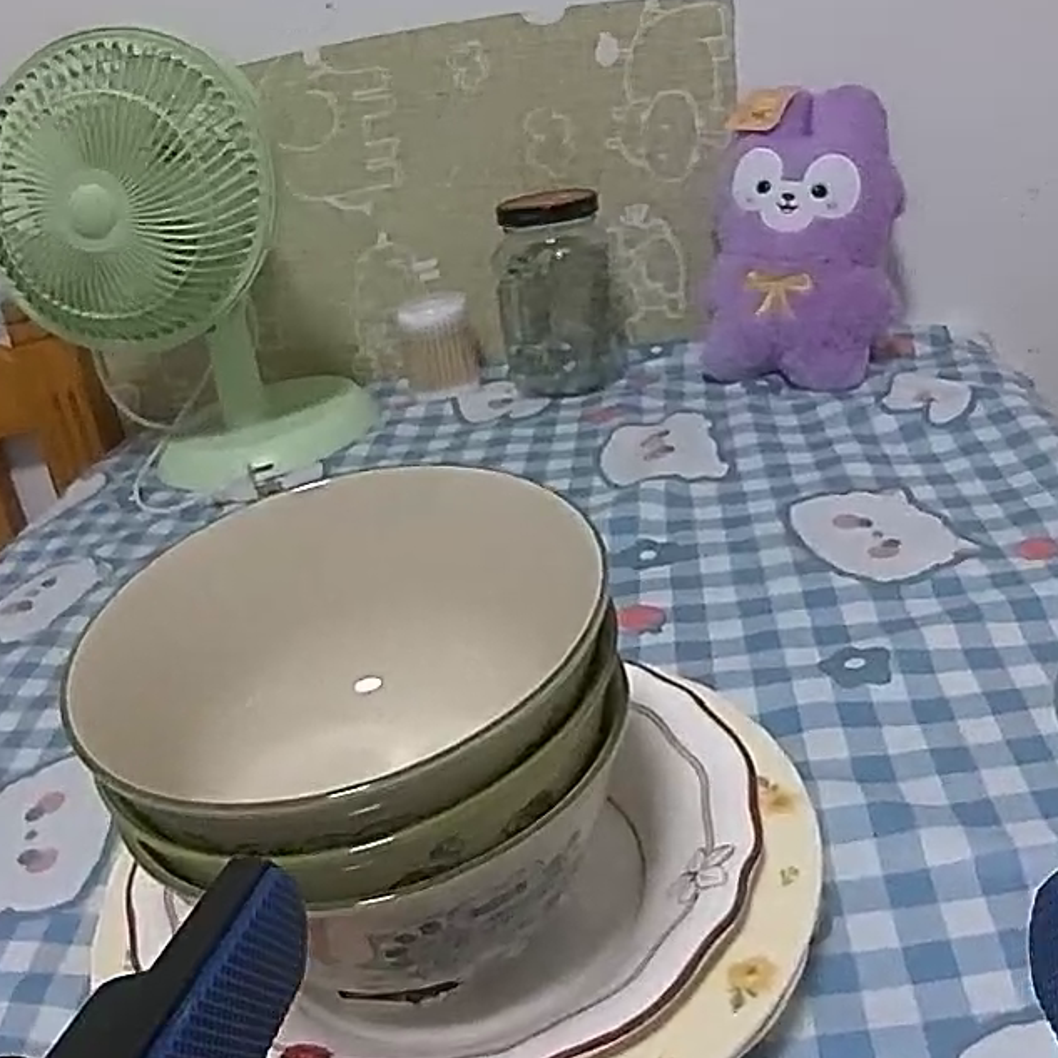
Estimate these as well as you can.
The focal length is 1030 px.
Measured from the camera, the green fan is 51.0 centimetres away.
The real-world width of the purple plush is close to 12.2 centimetres.
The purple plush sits 65.7 centimetres from the camera.
